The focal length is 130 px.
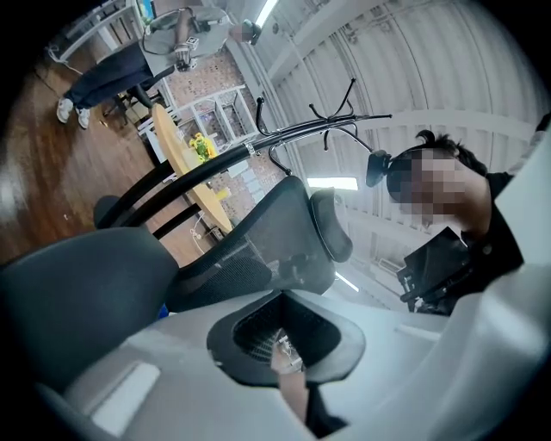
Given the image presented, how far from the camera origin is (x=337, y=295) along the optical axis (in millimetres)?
3454

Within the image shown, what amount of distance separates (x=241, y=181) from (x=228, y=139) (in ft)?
2.65

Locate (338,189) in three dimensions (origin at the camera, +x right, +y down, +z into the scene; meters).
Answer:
(0.863, -0.497, 1.755)

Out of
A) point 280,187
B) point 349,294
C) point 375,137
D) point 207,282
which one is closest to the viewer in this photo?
point 207,282

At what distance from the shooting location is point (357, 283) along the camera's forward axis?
294.3 cm

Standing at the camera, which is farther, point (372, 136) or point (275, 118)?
point (275, 118)

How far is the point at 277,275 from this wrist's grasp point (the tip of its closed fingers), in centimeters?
29.4

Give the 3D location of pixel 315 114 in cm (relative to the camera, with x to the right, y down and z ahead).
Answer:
(15.1, -45.5, 43.7)

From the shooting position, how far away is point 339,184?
1.70 metres

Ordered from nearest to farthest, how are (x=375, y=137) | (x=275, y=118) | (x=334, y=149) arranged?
1. (x=375, y=137)
2. (x=334, y=149)
3. (x=275, y=118)

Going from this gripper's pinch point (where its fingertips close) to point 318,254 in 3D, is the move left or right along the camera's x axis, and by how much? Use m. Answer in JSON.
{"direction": "right", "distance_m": 0.141}

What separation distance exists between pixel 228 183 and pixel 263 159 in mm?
872

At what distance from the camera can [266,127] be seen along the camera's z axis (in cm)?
232.0

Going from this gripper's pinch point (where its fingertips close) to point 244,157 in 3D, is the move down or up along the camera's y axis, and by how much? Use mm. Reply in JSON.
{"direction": "up", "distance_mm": 247}

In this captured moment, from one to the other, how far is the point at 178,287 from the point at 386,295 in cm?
349.1

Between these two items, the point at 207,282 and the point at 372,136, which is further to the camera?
the point at 372,136

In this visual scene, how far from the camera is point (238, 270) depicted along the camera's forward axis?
0.31m

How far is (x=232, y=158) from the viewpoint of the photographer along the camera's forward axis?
333mm

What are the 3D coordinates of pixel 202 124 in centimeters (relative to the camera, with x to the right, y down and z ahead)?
(-131.7, -171.0, 173.6)

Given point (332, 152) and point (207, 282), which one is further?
point (332, 152)

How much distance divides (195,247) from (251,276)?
1670 millimetres

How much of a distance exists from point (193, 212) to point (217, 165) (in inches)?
26.80

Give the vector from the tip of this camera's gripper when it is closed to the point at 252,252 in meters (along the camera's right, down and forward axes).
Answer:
(-0.077, 0.024, 0.223)

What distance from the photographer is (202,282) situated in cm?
25.9

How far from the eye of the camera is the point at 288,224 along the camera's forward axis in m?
0.40

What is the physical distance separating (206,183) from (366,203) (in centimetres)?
233.8

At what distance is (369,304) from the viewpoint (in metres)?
2.69
